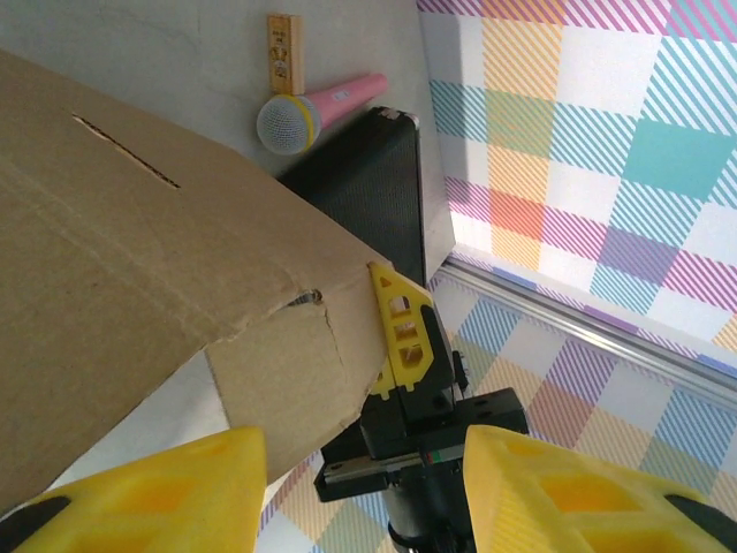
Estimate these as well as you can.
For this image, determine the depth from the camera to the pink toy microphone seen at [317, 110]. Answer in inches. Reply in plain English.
The pink toy microphone seen at [317, 110] sits 15.7 in from the camera.
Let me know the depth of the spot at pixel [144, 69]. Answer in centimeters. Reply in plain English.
From the viewpoint of this photo, the spot at pixel [144, 69] is 31.2 cm away.
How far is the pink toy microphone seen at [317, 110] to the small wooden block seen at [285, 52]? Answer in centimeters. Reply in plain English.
The vector from the pink toy microphone seen at [317, 110] to the small wooden block seen at [285, 52] has a length of 5.3 cm.
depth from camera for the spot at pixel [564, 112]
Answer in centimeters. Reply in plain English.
Measured from the camera, the spot at pixel [564, 112] is 51.0 cm away.
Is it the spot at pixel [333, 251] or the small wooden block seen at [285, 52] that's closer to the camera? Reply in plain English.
Checking the spot at pixel [333, 251] against the small wooden block seen at [285, 52], the one with less depth is the spot at pixel [333, 251].
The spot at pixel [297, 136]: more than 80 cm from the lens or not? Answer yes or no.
no
